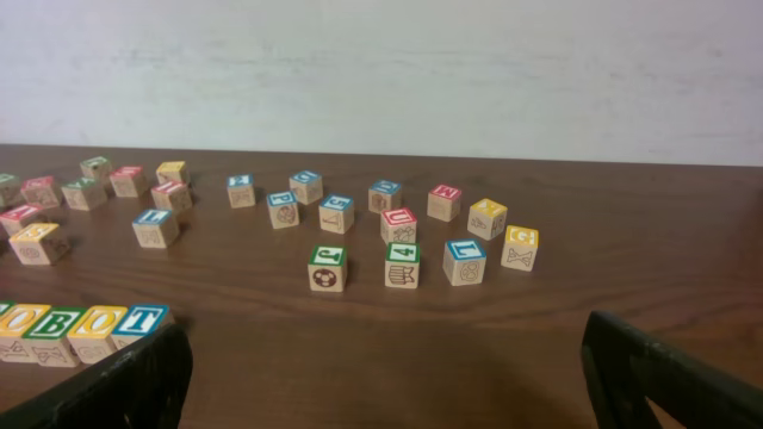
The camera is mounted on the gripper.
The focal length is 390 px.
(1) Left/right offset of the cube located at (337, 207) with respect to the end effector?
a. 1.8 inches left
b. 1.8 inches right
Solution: a. 1.8 inches left
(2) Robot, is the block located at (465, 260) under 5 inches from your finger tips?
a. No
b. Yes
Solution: a. No
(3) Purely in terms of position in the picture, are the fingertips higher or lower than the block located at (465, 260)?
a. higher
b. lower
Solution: b. lower
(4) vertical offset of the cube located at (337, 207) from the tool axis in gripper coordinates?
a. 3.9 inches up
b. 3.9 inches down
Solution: b. 3.9 inches down
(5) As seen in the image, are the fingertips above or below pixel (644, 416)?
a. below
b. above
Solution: b. above
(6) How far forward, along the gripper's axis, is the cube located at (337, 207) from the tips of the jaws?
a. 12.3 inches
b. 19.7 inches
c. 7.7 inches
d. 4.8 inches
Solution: a. 12.3 inches
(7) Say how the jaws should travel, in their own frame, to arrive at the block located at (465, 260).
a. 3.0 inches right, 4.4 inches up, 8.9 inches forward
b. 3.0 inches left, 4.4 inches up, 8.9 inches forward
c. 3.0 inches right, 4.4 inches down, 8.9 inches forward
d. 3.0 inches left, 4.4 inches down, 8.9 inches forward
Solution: c. 3.0 inches right, 4.4 inches down, 8.9 inches forward
